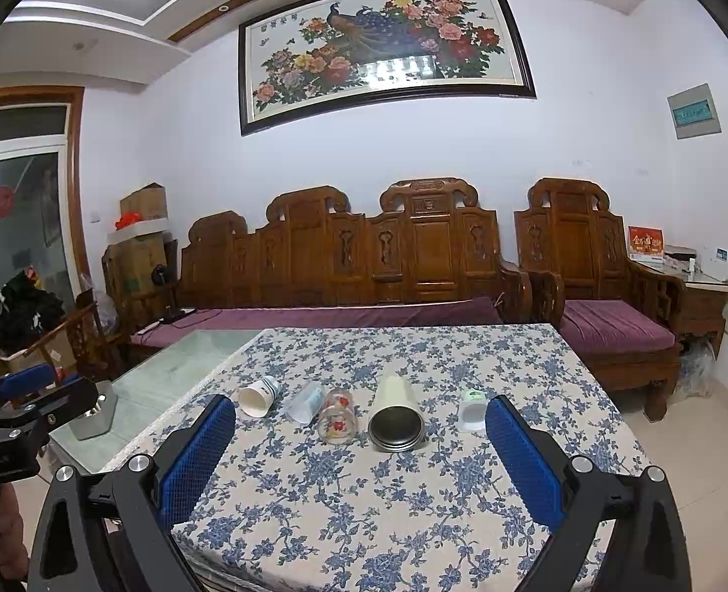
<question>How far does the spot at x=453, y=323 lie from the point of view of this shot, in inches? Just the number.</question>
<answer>49</answer>
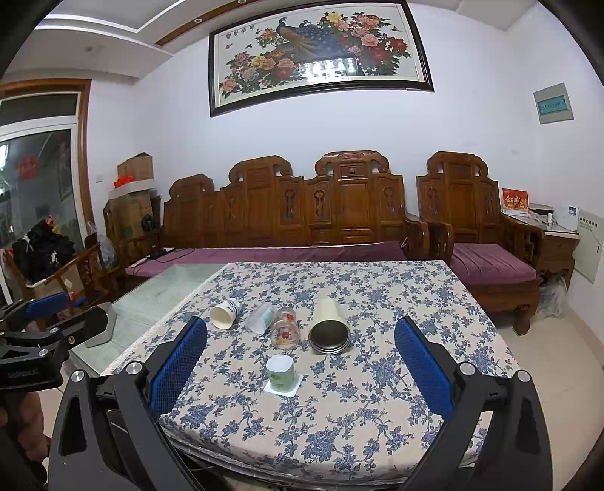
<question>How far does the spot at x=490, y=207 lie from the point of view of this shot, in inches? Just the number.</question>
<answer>49</answer>
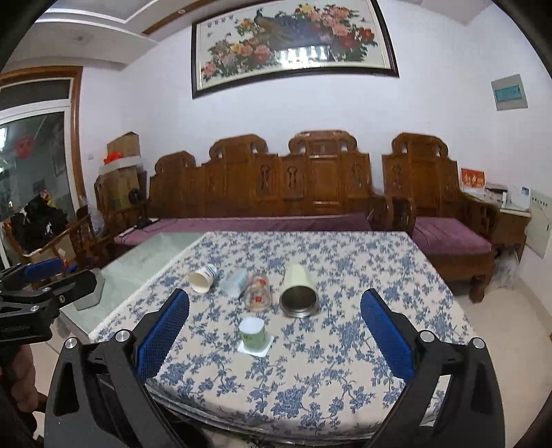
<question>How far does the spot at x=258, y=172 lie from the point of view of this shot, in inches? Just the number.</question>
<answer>65</answer>
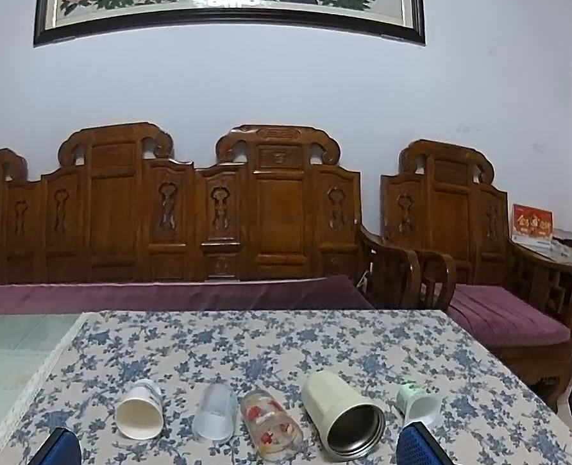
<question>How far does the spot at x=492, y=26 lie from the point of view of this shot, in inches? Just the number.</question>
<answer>68</answer>
